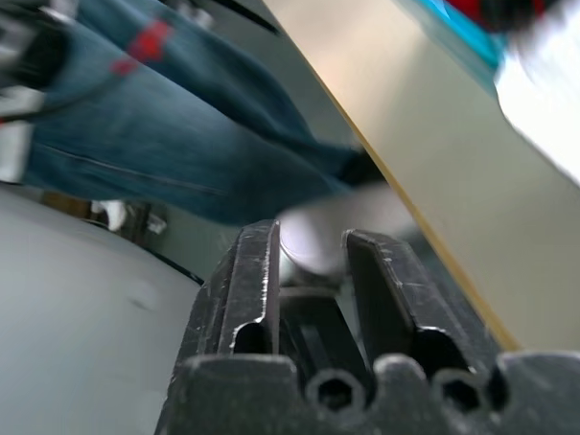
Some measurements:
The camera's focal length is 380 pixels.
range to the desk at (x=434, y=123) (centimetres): 21.1
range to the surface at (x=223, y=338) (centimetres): 6.0
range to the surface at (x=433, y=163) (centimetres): 20.6
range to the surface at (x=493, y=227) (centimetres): 17.6
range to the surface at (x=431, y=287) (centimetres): 6.9
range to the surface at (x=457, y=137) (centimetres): 19.9
